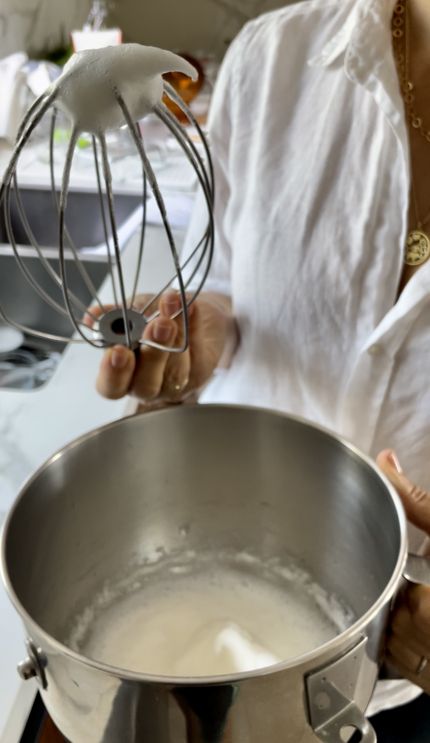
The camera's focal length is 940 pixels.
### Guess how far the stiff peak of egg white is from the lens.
44.7 cm.

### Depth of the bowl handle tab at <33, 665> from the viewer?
47.4 cm.

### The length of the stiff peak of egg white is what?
6.6 cm.

